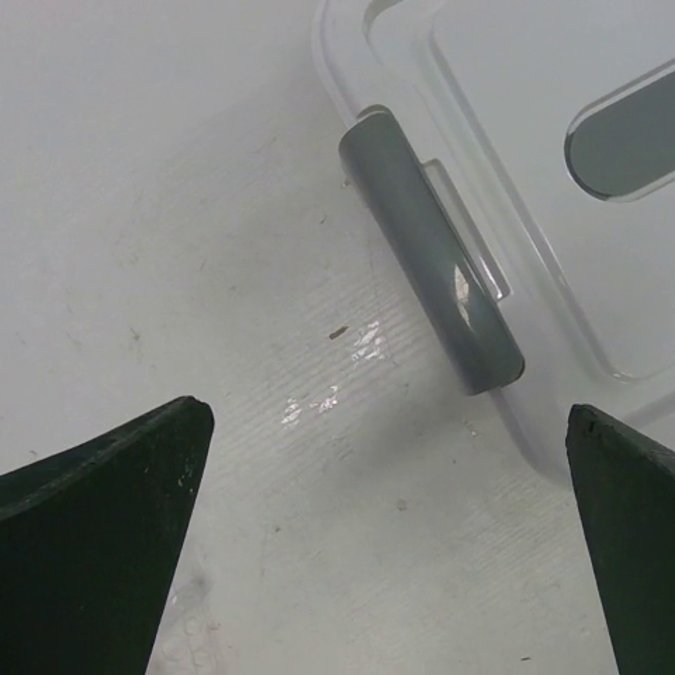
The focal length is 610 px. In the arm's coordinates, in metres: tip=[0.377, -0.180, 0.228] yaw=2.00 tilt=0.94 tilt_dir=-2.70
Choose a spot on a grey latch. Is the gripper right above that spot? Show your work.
Grey latch: at (381, 165)
Spot straight below the gripper: (409, 391)
Offset right in the image ≈ -0.006 m
Offset up in the image ≈ 0.083 m
Image right, in the arm's axes = (cos(yaw), sin(yaw)) = (cos(2.00), sin(2.00)) = (-0.416, 0.909)
Image up, in the arm's axes = (-sin(yaw), cos(yaw)) = (-0.909, -0.416)
Move = offset right × image right + offset up × image up = -0.006 × (-0.416, 0.909) + 0.083 × (-0.909, -0.416) = (-0.073, -0.040) m
Target = tip + move = (0.377, -0.180) + (-0.073, -0.040) = (0.304, -0.220) m
Distance to move = √((-0.073)² + (-0.040)²) = 0.083 m
Lined up (within 0.02 m)? 0.083 ≥ 0.02, so no
